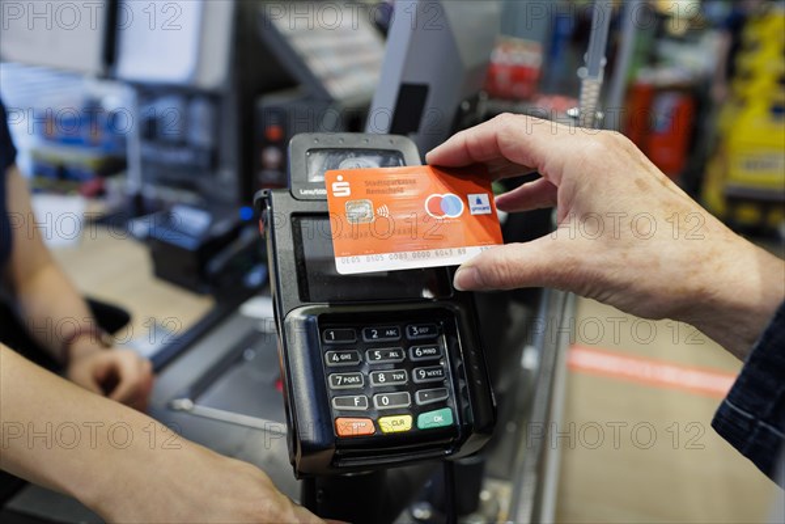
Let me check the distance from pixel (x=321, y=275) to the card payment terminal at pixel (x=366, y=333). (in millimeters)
37

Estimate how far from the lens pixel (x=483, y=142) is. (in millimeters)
506

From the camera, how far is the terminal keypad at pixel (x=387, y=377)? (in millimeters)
473

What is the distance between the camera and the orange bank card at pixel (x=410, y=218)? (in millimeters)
488

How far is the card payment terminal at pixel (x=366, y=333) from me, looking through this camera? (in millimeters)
480

